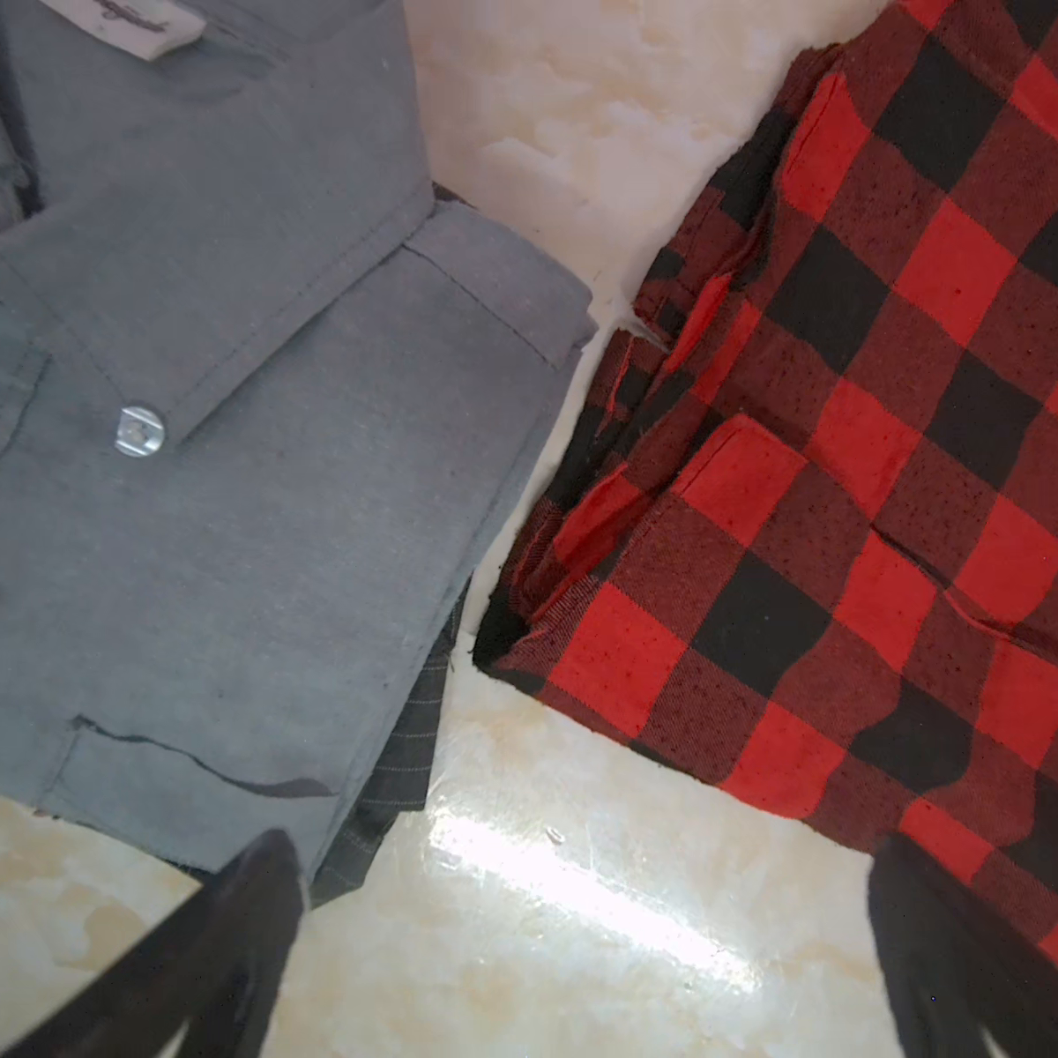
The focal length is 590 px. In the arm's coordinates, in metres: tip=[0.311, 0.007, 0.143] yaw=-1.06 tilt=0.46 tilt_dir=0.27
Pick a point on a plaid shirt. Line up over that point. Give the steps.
Plaid shirt: pixel (979, 553)
Where the gripper would land: (536, 678)
Offset right in the image ≈ 0.178 m
Offset up in the image ≈ 0.038 m
Image right, in the arm's axes = (cos(yaw), sin(yaw)) = (cos(-1.06), sin(-1.06)) = (0.489, -0.872)
Image up, in the arm's axes = (-sin(yaw), cos(yaw)) = (0.872, 0.489)
Move = offset right * image right + offset up * image up = 0.178 * (0.489, -0.872) + 0.038 * (0.872, 0.489) = (0.120, -0.137) m
Goal = tip + move = (0.311, 0.007) + (0.120, -0.137) = (0.431, -0.130) m
Length of the move = sqrt(0.120^2 + (-0.137)^2) = 0.182 m
Lined up before moving (within 0.02 m)? 0.182 >= 0.02, so no
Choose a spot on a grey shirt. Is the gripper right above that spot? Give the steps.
Grey shirt: pixel (138, 641)
Where the gripper would land: (536, 678)
Offset right in the image ≈ -0.112 m
Offset up in the image ≈ 0.021 m
Image right, in the arm's axes = (cos(yaw), sin(yaw)) = (cos(-1.06), sin(-1.06)) = (0.489, -0.872)
Image up, in the arm's axes = (-sin(yaw), cos(yaw)) = (0.872, 0.489)
Move = offset right * image right + offset up * image up = -0.112 * (0.489, -0.872) + 0.021 * (0.872, 0.489) = (-0.036, 0.108) m
Goal = tip + move = (0.311, 0.007) + (-0.036, 0.108) = (0.275, 0.115) m
Length of the move = sqrt((-0.036)^2 + 0.108^2) = 0.114 m
Lined up (within 0.02 m)? 0.114 >= 0.02, so no
